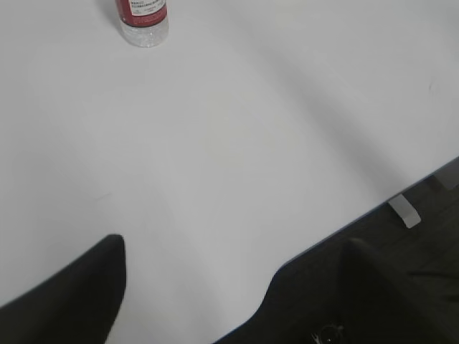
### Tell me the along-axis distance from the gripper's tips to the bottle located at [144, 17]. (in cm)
39.8 centimeters in the pointing direction.

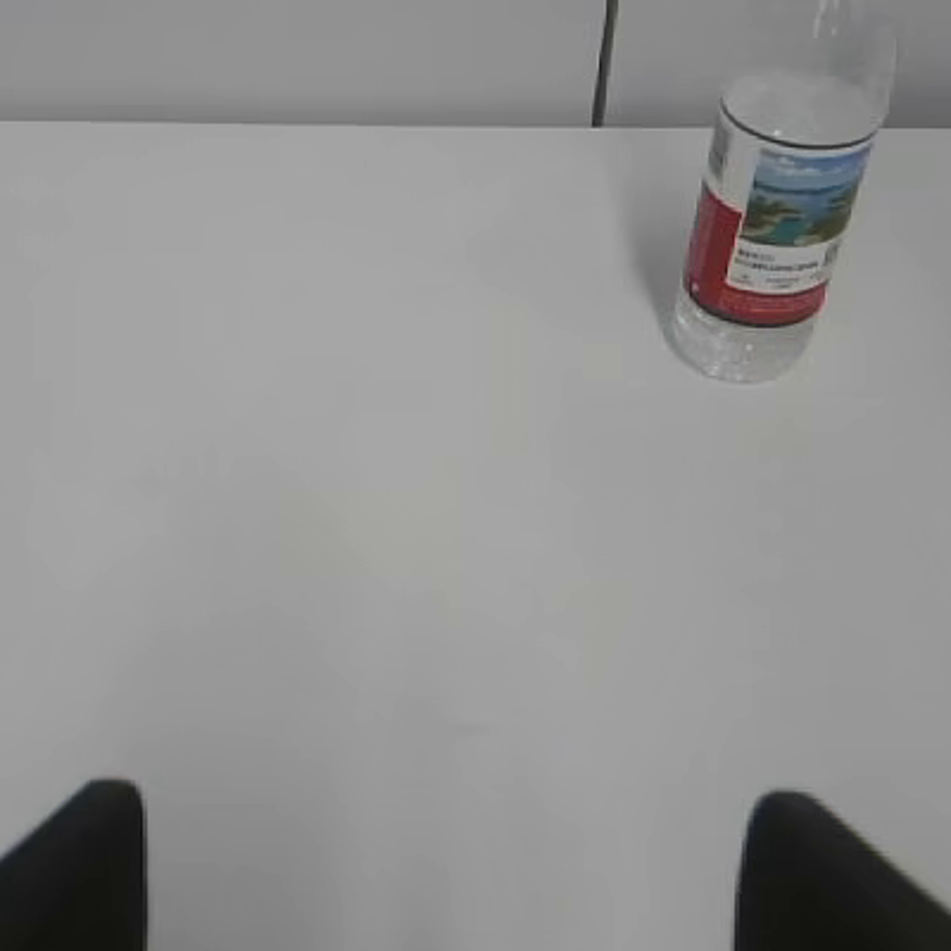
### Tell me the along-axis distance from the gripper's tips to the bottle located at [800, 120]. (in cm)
39.5 centimeters in the pointing direction.

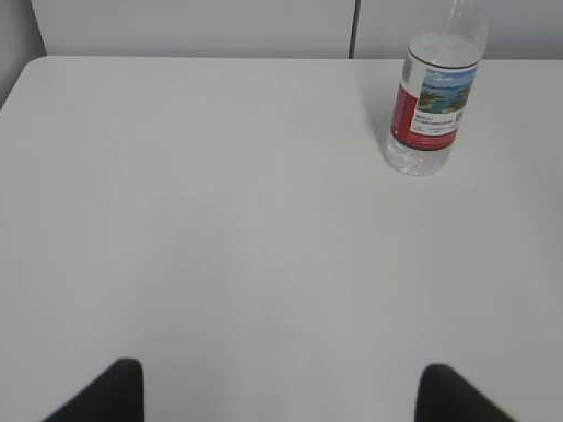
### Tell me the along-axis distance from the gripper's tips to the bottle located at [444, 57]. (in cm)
39.9 centimeters in the pointing direction.

